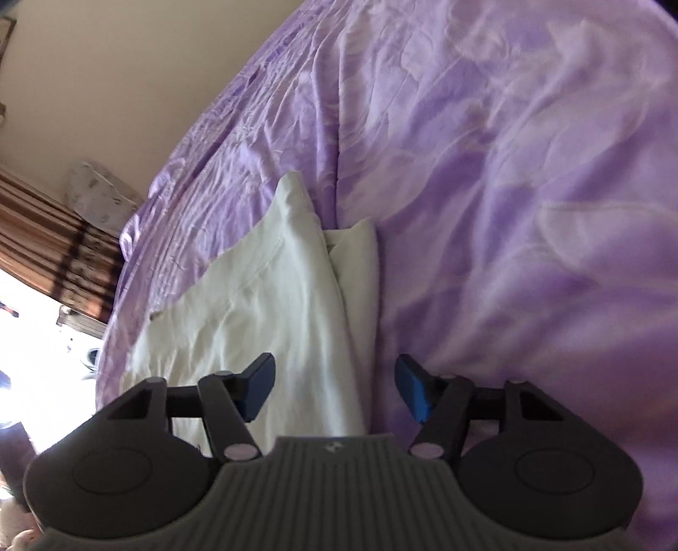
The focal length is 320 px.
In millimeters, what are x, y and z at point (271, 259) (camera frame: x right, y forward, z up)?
(-47, 235, 20)

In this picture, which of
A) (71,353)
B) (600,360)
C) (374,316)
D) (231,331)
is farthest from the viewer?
(71,353)

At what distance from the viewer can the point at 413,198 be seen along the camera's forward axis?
157mm

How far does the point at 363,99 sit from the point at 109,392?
649mm

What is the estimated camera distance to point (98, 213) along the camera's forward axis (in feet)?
5.057

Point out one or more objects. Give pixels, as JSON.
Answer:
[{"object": "striped curtain", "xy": [46, 250]}]

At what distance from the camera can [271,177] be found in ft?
0.965

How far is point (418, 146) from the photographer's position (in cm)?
16.8

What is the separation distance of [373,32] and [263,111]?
0.220 m

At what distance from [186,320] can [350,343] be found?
0.789 feet

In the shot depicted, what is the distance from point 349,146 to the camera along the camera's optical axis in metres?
0.224

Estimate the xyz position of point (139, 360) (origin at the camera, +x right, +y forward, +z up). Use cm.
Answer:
(-29.7, 40.6, -11.5)

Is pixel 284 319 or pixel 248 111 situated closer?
pixel 284 319

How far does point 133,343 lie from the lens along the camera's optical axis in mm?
492

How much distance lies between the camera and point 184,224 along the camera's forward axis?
47.4cm

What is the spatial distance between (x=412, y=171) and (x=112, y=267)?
193.8 centimetres

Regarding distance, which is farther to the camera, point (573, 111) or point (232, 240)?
point (232, 240)

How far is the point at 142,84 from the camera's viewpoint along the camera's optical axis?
4.036 ft
